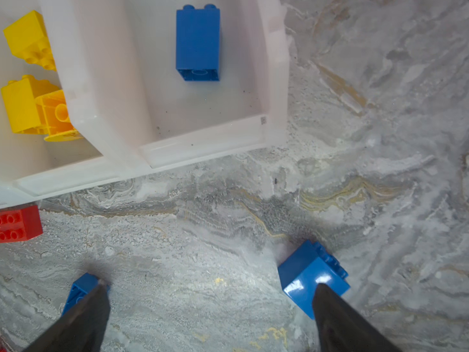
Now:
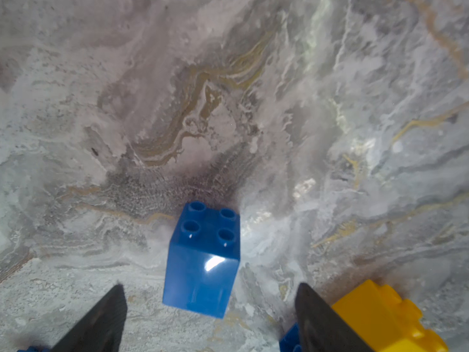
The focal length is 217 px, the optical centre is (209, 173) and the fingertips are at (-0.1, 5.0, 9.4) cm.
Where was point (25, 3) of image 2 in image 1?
[299, 101]
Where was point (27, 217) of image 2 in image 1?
[196, 188]
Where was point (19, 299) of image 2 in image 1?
[127, 234]
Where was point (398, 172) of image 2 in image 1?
[433, 289]
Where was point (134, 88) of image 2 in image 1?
[323, 167]
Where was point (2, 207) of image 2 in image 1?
[184, 173]
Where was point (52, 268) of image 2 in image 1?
[179, 228]
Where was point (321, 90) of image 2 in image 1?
[415, 225]
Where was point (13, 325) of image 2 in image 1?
[99, 250]
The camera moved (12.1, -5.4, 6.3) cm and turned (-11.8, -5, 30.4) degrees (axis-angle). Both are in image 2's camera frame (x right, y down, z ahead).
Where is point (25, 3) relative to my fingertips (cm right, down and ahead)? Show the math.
Match in image 1: (299, 101)
Lens distortion: small
Without the rotation = (299, 101) rotated by (11.8, 5, -30.4) degrees = (263, -3)
Shift in x = 263 - 25 = 238 px
Pixels from centre = 263 - 209 = 54 px
Depth = (focal length * move right - pixels from centre * move ahead) / shift = (217 * 12.1 - 54 * 6.3) / 238 = (2625.7 - 340.2) / 238 = 2285.5 / 238 = 9.6 cm
Right of the camera: about -8.2 cm
Down from the camera: about -7.1 cm
From the fingertips = (right, down, depth) - fingertips = (-8.2, -7.1, 9.6) - (-0.1, 5.0, 9.4) = (-8.1, -12.1, 0.2) cm
Would closing now pinch that exact spot? no
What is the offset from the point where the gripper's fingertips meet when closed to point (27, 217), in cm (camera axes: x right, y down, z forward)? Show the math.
Match in image 1: (196, 188)
Lens distortion: small
Without the rotation = (196, 188) rotated by (11.8, 5, -30.4) degrees = (212, 145)
Shift in x = 212 - 27 = 185 px
Pixels from centre = 212 - 209 = 3 px
Depth = (focal length * move right - pixels from centre * move ahead) / shift = (217 * 12.1 - 3 * 6.3) / 185 = (2625.7 - 18.9) / 185 = 2606.8 / 185 = 14.1 cm
Right of the camera: about -11.9 cm
Down from the camera: about 2.7 cm
From the fingertips = (right, down, depth) - fingertips = (-11.9, 2.7, 14.1) - (-0.1, 5.0, 9.4) = (-11.8, -2.3, 4.7) cm
Would closing now pinch that exact spot? no
